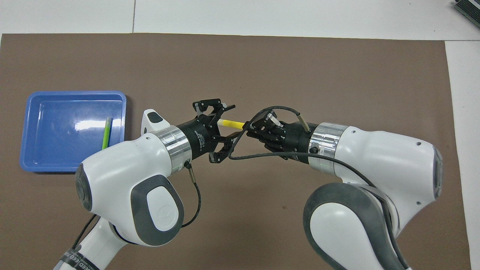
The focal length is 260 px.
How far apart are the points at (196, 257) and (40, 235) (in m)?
0.504
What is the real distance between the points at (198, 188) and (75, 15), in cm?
77.4
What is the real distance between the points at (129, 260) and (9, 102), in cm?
68.6
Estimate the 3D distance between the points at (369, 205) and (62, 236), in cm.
91.8
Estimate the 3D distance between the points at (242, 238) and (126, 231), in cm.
50.9
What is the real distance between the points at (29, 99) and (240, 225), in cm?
83.4
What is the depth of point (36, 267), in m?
0.810
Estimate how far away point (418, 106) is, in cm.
89.6
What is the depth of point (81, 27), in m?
0.936
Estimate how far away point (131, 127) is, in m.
0.878
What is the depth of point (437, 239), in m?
0.846
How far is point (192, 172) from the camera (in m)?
0.859
